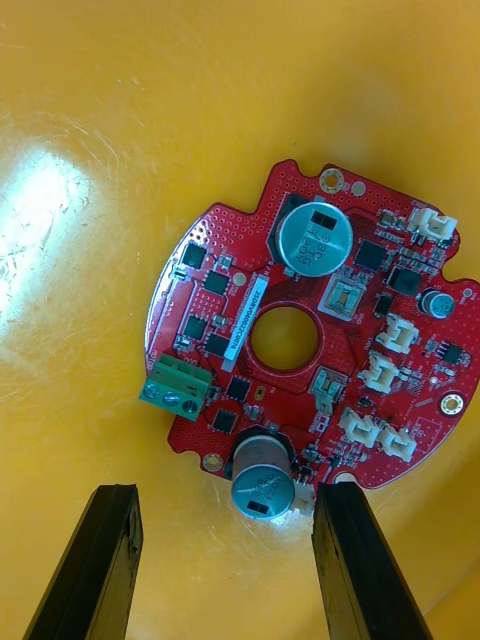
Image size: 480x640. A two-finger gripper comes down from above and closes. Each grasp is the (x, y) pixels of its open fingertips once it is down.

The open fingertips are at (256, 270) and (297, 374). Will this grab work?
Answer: No

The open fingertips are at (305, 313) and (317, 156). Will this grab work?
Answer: Yes

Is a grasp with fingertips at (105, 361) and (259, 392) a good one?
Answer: Yes

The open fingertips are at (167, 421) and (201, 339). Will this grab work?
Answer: Yes

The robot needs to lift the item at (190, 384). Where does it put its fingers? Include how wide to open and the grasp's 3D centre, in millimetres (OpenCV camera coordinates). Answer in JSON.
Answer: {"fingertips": [[163, 431], [198, 327]], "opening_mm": 31, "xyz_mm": [-13, 19, 105]}

